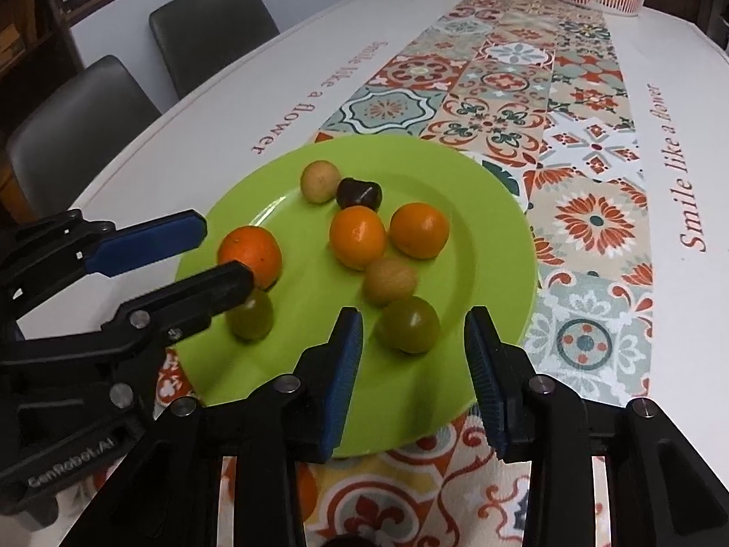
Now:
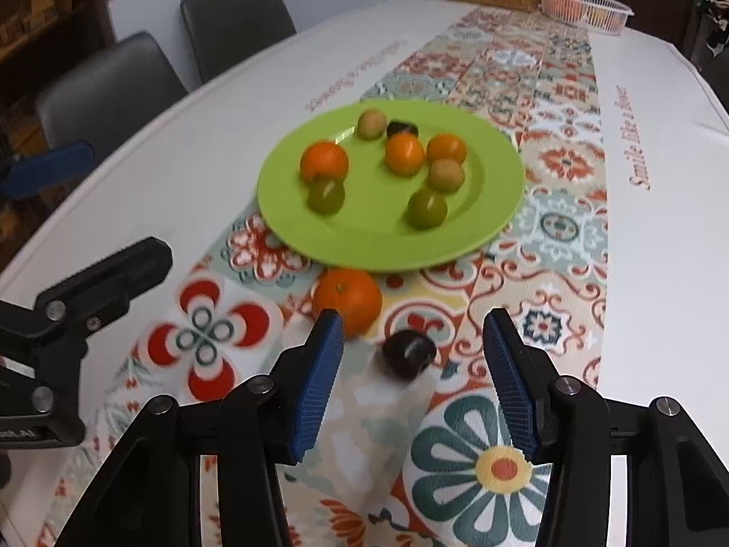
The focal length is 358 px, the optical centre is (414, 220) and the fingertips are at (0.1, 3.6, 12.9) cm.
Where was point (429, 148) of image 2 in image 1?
[392, 225]
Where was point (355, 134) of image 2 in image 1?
[300, 195]
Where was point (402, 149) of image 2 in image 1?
[352, 232]
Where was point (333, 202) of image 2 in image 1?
[258, 323]
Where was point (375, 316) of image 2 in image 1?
[317, 497]
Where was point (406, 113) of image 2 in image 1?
[372, 156]
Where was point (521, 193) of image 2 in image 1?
[533, 289]
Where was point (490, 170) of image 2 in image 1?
[485, 253]
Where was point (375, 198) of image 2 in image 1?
[318, 307]
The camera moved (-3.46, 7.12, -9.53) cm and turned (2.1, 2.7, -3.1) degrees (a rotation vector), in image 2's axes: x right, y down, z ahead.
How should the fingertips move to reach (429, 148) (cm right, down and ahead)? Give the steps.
Match in image 1: (392, 225)
Lens distortion: small
With the camera's turn undone = (392, 225) rotated by (-2.1, -2.7, 3.1) degrees = (374, 237)
Parallax in y = 237 − 148 = 89 px
Pixels from centre = 237 − 220 = 17 px
Depth = (focal length × move down − pixels from centre × move ahead) / parallax = (358 × 7.12 − 17 × (-9.53)) / 89 = (2548.96 − (-162.01)) / 89 = 2710.97 / 89 = 30.5 cm
Right of the camera = (x − centre x) × depth / focal length = (429 − 414) × 30.5 / 358 = 1.3 cm
Down from the camera = (y − centre y) × depth / focal length = (148 − 220) × 30.5 / 358 = -6.1 cm
Offset = (right, down, depth) − fingertips = (1.3, -6.1, 30.5) − (0.1, 3.6, 12.9) = (1.2, -9.7, 17.6) cm
Between the fingers? no
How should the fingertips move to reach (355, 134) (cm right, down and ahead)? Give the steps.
Match in image 1: (300, 195)
Lens distortion: small
With the camera's turn undone = (300, 195) rotated by (-2.1, -2.7, 3.1) degrees = (283, 201)
Parallax in x = 283 − 355 = -72 px
Pixels from centre = 283 − 414 = -131 px
Depth = (focal length × move right − pixels from centre × move ahead) / parallax = (358 × (-3.46) − (-131) × (-9.53)) / (-72) = (-1238.68 − 1248.43) / (-72) = -2487.11 / (-72) = 34.5 cm
Right of the camera ≈ -5.8 cm
Down from the camera ≈ -8.6 cm
Offset = (right, down, depth) − fingertips = (-5.8, -8.6, 34.5) − (0.1, 3.6, 12.9) = (-5.9, -12.2, 21.6) cm
Between the fingers? no
